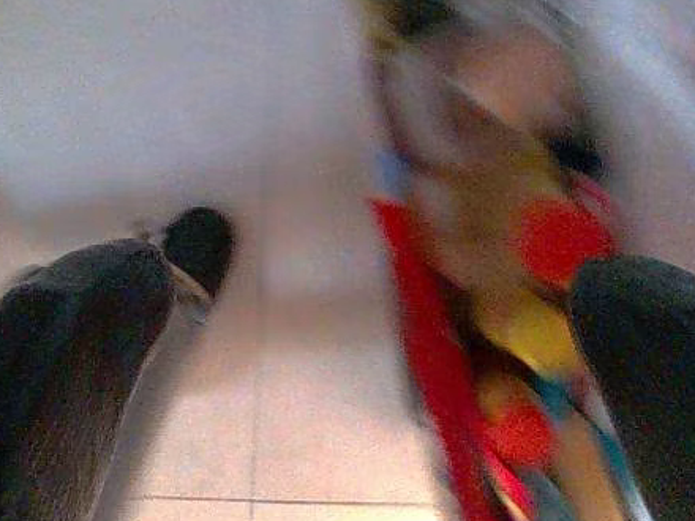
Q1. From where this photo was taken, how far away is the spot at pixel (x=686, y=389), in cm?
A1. 7.8 centimetres.

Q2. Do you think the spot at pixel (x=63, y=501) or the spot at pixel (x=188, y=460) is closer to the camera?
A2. The spot at pixel (x=63, y=501).

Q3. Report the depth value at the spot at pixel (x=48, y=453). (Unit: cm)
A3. 6.5 centimetres.

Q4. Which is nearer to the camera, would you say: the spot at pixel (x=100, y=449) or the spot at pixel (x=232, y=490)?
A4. The spot at pixel (x=100, y=449).

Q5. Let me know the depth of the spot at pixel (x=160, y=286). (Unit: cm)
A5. 10.2 centimetres.

